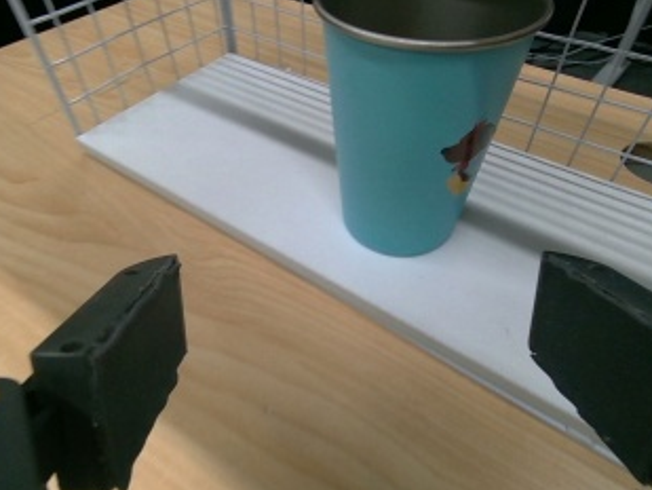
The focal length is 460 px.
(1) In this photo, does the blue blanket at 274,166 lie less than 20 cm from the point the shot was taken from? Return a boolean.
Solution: The camera can't see the blue blanket from here.
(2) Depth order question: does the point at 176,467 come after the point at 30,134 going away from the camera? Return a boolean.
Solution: false
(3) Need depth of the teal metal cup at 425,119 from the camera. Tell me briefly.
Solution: From the lens, the teal metal cup at 425,119 is about 17.0 cm away.
